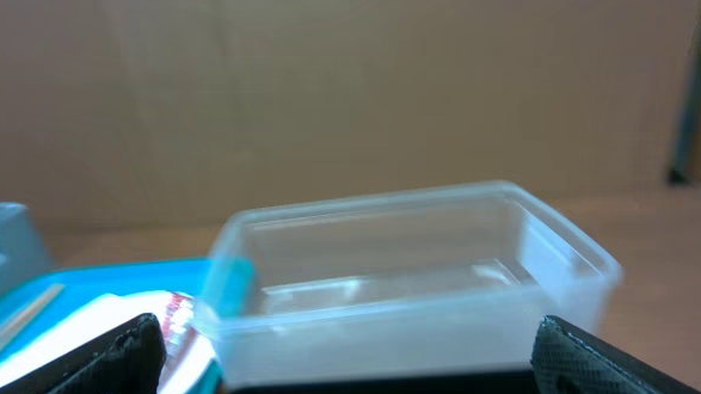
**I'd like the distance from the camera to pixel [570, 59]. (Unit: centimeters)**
54.7 centimeters

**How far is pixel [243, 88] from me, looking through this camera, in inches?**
22.2 inches

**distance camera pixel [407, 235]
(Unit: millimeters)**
447 millimeters

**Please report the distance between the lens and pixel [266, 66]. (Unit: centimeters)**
55.1 centimeters

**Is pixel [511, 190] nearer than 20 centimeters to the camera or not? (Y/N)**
N

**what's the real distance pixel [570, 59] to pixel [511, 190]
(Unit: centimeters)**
26.4 centimeters

